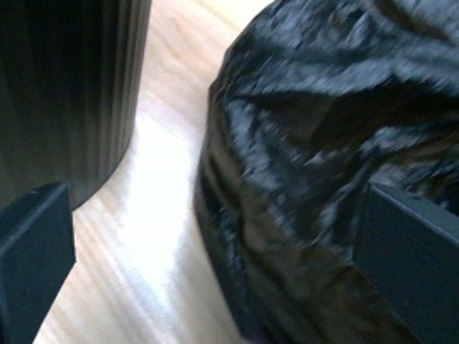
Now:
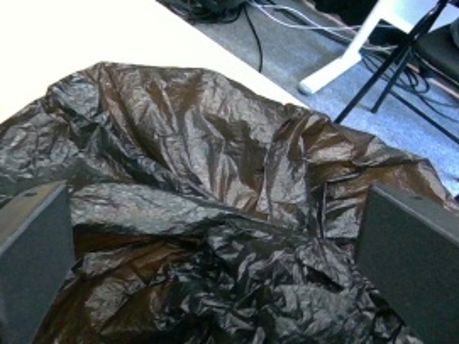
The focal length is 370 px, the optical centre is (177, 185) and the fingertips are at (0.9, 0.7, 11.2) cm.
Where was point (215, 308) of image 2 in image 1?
out of view
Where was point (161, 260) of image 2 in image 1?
[445, 150]
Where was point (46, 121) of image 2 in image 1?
[316, 2]
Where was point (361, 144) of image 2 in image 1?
out of view
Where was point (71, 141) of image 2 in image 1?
[335, 28]
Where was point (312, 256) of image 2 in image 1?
out of view
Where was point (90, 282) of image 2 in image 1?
[379, 159]
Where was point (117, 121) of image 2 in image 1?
[383, 10]
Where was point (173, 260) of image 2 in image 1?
out of view
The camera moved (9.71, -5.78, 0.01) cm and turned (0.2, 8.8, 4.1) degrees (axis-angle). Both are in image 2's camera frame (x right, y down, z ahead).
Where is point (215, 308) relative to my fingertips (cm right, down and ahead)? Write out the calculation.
In image 1: out of view, so can't triangulate
Depth by eye ≈ 14.9 cm
Right of the camera = (x - centre x) * depth / focal length = (215 - 177) * 14.9 / 370 = 1.5 cm
Down from the camera = (y - centre y) * depth / focal length = (308 - 185) * 14.9 / 370 = 5.0 cm
From the fingertips = (right, down, depth) - fingertips = (1.5, 5.0, 14.9) - (0.9, 0.7, 11.2) = (0.6, 4.3, 3.7) cm
Between the fingers? no
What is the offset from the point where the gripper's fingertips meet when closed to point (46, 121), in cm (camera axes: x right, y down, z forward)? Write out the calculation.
In image 1: (316, 2)
Lens distortion: small
Corrected for the turn = (316, 2) rotated by (-0.2, -8.8, -4.1) degrees = (242, 4)
Disparity in x = 242 - 46 = 196 px
Pixels from centre = 242 - 177 = 65 px
Depth = (focal length * move right - pixels from centre * move ahead) / disparity = (370 * 9.71 - 65 * 0.01) / 196 = (3592.7 - 0.65) / 196 = 3592.05 / 196 = 18.3 cm
Right of the camera = (x - centre x) * depth / focal length = (46 - 177) * 18.3 / 370 = -6.5 cm
Down from the camera = (y - centre y) * depth / focal length = (121 - 185) * 18.3 / 370 = -3.2 cm
From the fingertips = (right, down, depth) - fingertips = (-6.5, -3.2, 18.3) - (0.9, 0.7, 11.2) = (-7.4, -3.9, 7.1) cm
Between the fingers? no
